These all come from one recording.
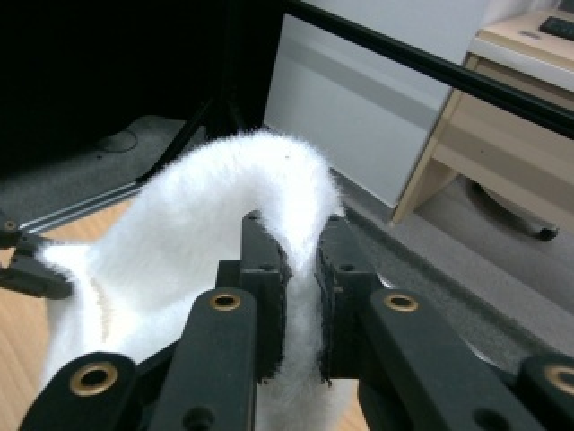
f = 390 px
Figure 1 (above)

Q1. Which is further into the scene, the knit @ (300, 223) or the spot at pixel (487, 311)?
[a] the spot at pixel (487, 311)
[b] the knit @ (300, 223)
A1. [a]

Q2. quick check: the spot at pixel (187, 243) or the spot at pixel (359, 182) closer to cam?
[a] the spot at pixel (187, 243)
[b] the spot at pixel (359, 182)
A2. [a]

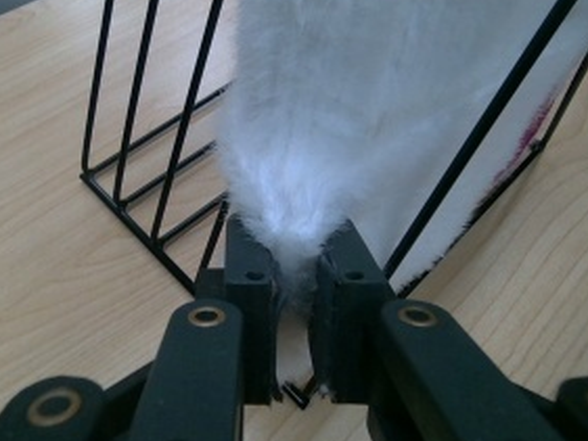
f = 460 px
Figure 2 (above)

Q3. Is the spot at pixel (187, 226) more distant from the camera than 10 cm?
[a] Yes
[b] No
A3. [a]

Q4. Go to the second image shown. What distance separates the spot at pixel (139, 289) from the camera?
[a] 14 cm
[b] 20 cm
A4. [b]

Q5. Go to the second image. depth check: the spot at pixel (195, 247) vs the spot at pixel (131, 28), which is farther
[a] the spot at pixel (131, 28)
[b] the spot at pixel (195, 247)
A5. [a]

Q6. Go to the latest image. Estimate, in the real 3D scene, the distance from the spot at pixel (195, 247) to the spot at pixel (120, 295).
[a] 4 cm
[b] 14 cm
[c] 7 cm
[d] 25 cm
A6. [a]

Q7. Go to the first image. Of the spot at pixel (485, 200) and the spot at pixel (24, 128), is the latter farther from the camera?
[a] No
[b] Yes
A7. [a]

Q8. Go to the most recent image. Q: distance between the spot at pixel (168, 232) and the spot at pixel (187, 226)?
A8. 1 cm

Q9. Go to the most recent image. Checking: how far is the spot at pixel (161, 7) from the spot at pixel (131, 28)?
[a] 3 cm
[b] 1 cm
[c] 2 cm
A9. [a]

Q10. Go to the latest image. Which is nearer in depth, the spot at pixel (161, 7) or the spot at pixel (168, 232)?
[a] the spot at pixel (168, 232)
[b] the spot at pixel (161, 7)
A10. [a]

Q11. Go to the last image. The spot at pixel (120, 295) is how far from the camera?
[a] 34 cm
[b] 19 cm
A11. [b]

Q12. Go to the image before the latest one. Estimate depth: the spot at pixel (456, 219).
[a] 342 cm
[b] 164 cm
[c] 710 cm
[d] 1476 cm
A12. [b]

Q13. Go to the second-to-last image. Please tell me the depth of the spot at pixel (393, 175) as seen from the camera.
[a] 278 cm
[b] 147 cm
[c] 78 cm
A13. [b]

